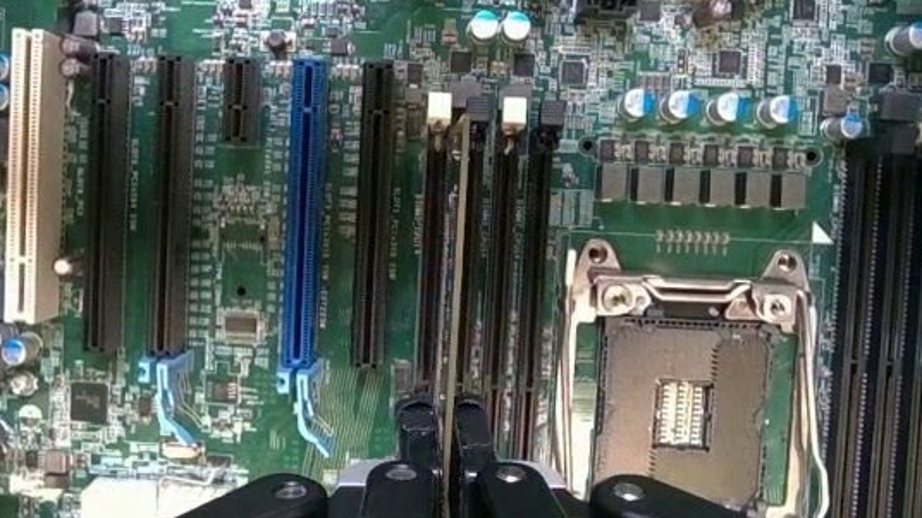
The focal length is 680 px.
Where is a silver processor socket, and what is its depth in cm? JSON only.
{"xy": [687, 403], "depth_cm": 20.2}
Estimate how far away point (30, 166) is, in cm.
19.4
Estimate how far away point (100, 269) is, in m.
0.200
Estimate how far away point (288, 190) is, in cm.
19.8
